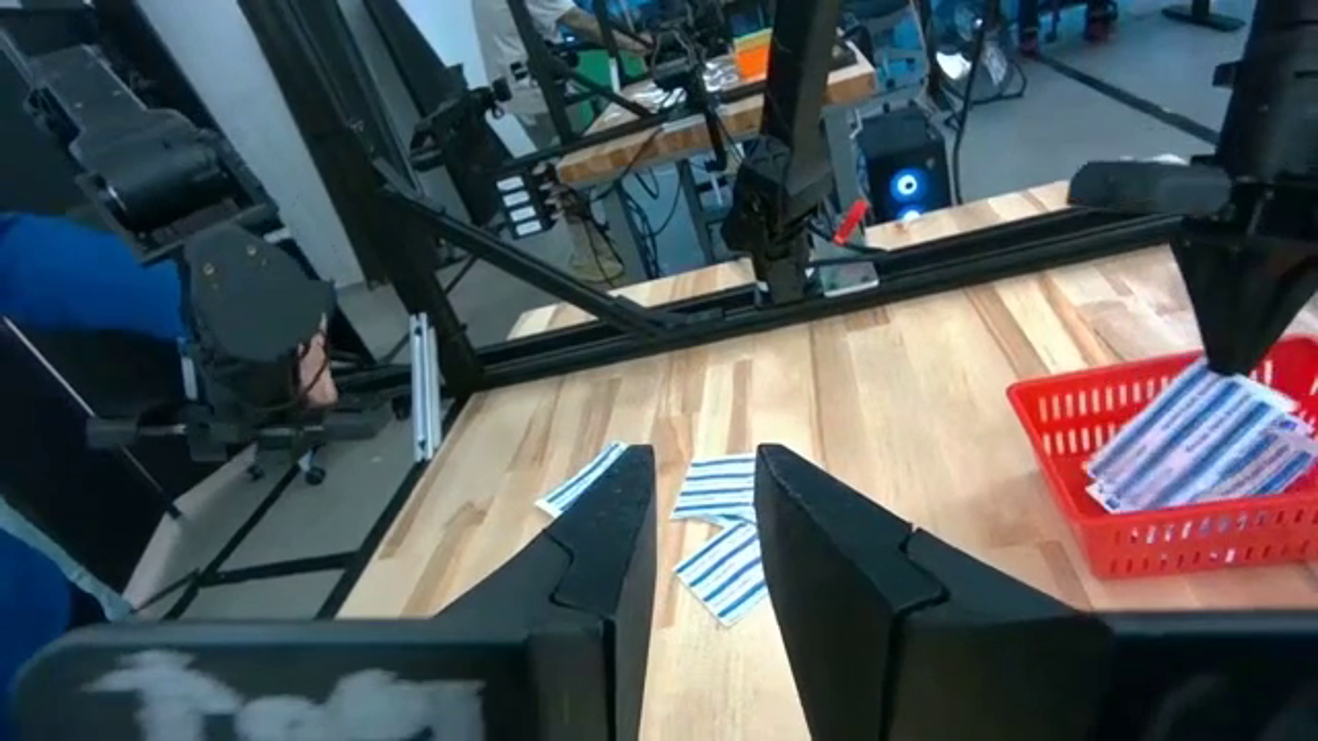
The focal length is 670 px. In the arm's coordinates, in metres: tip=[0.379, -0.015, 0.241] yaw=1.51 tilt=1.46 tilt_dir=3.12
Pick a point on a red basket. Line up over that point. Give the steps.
Red basket: pixel (1257, 532)
Where the gripper would land: below the image
Error right in the image ≈ 0.200 m
Error up in the image ≈ 0.143 m
Image right, in the arm's axes = (cos(yaw), sin(yaw)) = (cos(1.51), sin(1.51)) = (0.061, 0.998)
Image up, in the arm's axes = (-sin(yaw), cos(yaw)) = (-0.998, 0.061)
Move = error right · image right + error up · image up = 0.200 · (0.061, 0.998) + 0.143 · (-0.998, 0.061) = (-0.131, 0.208) m
Goal = tip + move = (0.379, -0.015) + (-0.131, 0.208) = (0.248, 0.193) m
Distance to move = √((-0.131)² + 0.208²) = 0.246 m
Lined up before the move (within 0.02 m)? 0.246 ≥ 0.02, so no
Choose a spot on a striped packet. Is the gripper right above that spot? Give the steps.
Striped packet: pixel (715, 497)
Where the gripper would land: below the image
Error right in the image ≈ -0.049 m
Error up in the image ≈ 0.299 m
Image right, in the arm's axes = (cos(yaw), sin(yaw)) = (cos(1.51), sin(1.51)) = (0.061, 0.998)
Image up, in the arm's axes = (-sin(yaw), cos(yaw)) = (-0.998, 0.061)
Move = error right · image right + error up · image up = -0.049 · (0.061, 0.998) + 0.299 · (-0.998, 0.061) = (-0.301, -0.031) m
Goal = tip + move = (0.379, -0.015) + (-0.301, -0.031) = (0.078, -0.046) m
Distance to move = √((-0.301)² + (-0.031)²) = 0.303 m
Lined up (within 0.02 m)? 0.303 ≥ 0.02, so no
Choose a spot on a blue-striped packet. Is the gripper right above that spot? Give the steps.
Blue-striped packet: pixel (721, 573)
Where the gripper would land: below the image
Error right in the image ≈ -0.052 m
Error up in the image ≈ 0.226 m
Image right, in the arm's axes = (cos(yaw), sin(yaw)) = (cos(1.51), sin(1.51)) = (0.061, 0.998)
Image up, in the arm's axes = (-sin(yaw), cos(yaw)) = (-0.998, 0.061)
Move = error right · image right + error up · image up = -0.052 · (0.061, 0.998) + 0.226 · (-0.998, 0.061) = (-0.229, -0.038) m
Goal = tip + move = (0.379, -0.015) + (-0.229, -0.038) = (0.150, -0.053) m
Distance to move = √((-0.229)² + (-0.038)²) = 0.232 m
Lined up (within 0.02 m)? 0.232 ≥ 0.02, so no
